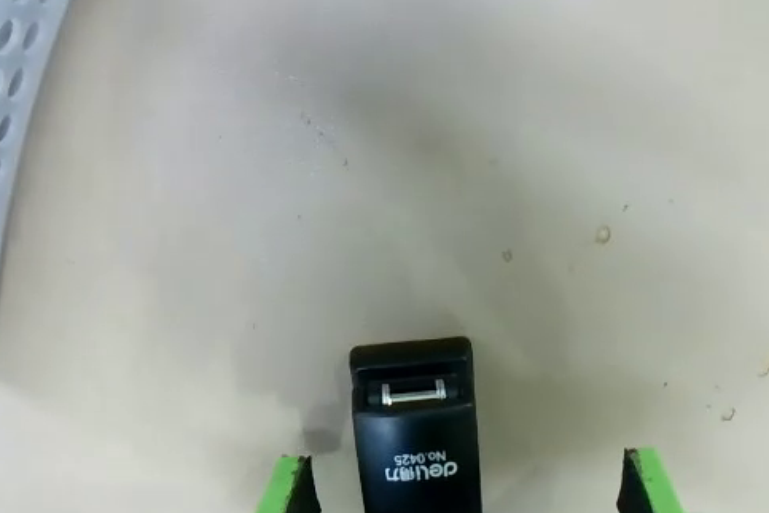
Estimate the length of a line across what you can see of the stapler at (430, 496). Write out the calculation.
Real span ~ 2.4 cm
Endpoints: (363, 502), (479, 493)
Span in pixels = sqrt((479 - 363)**2 + (502 - 493)**2) = 116 px
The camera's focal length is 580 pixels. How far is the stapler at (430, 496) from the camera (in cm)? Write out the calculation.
Distance from the camera = focal length * real span / span in pixels = 580 * 2.4 / 116 = 12.0 cm
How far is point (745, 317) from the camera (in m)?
0.13
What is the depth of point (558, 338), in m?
0.14
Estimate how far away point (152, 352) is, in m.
0.14
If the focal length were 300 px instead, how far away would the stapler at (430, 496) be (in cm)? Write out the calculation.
Distance from the camera = focal length * real span / span in pixels = 300 * 2.4 / 116 = 6.2 cm
